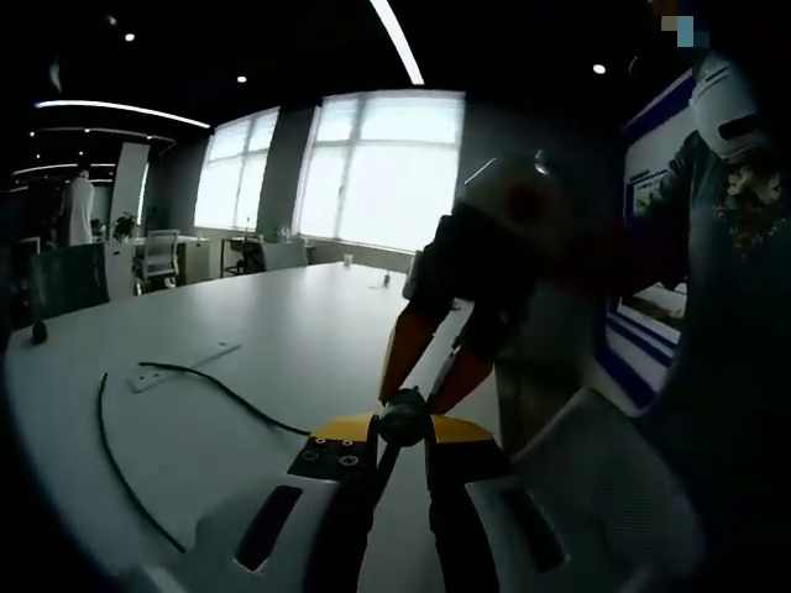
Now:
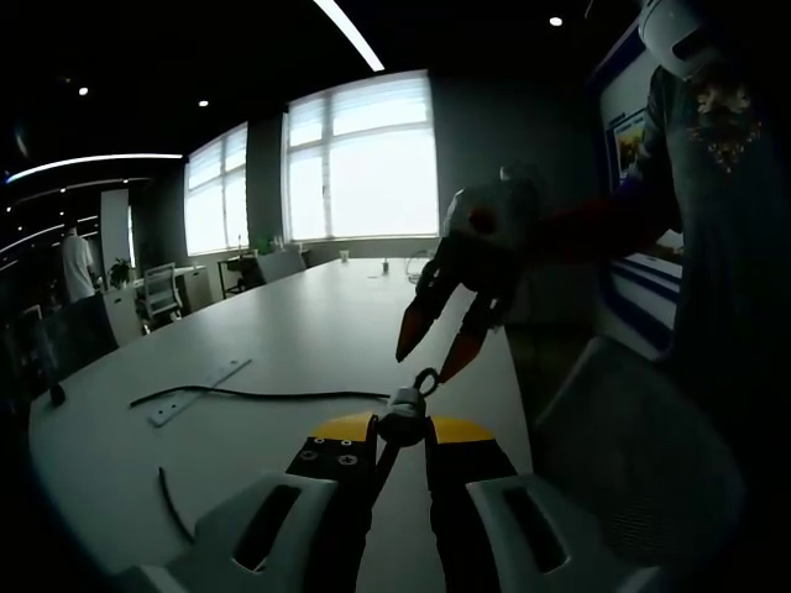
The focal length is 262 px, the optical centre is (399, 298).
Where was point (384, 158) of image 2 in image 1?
[406, 172]
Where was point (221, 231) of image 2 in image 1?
[231, 209]
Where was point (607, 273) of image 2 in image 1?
[602, 324]
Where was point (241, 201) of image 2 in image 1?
[257, 184]
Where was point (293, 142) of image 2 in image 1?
[320, 137]
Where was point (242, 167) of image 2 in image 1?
[265, 151]
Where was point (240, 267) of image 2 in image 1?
[243, 249]
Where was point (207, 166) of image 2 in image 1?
[230, 141]
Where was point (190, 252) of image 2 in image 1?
[197, 223]
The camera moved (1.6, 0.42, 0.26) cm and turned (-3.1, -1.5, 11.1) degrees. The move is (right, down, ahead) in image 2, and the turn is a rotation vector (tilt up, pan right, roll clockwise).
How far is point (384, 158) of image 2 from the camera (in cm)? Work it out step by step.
Match in image 1: (406, 172)
Lens distortion: too large to triangulate
Depth by eye ≈ 239.0 cm
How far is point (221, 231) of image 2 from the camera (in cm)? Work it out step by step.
Match in image 1: (231, 209)
Lens distortion: too large to triangulate
Depth by eye ≈ 337.8 cm
